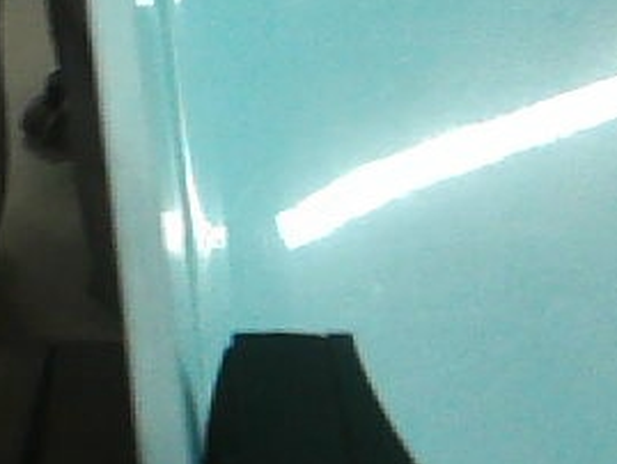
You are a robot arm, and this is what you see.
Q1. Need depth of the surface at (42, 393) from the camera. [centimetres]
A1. It's 9.9 cm away.

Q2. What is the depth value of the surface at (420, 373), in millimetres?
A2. It's 196 mm away.

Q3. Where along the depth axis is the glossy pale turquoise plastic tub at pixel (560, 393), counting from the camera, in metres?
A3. 0.200 m from the camera.

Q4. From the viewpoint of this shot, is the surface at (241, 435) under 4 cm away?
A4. no

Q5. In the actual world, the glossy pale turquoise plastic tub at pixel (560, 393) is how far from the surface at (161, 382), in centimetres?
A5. Just about 12.0 cm.

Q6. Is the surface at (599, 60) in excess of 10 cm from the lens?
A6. yes

